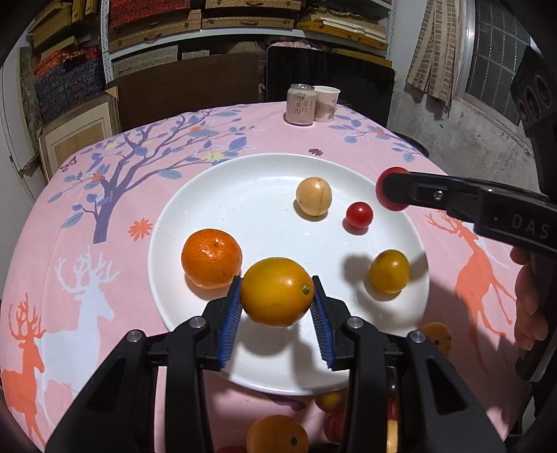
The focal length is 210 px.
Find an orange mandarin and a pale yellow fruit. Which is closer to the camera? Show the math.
Orange mandarin: at (211, 258), depth ≈ 14.5 cm
Pale yellow fruit: at (313, 196), depth ≈ 21.4 cm
Comparison: 14.5 < 21.4
Closer to the camera: orange mandarin
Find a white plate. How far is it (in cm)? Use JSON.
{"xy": [243, 195], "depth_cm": 24.5}
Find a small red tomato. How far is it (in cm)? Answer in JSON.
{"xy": [359, 214], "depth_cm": 20.8}
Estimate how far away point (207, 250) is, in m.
0.146
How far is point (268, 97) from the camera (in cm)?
106.9
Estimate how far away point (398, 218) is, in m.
0.210
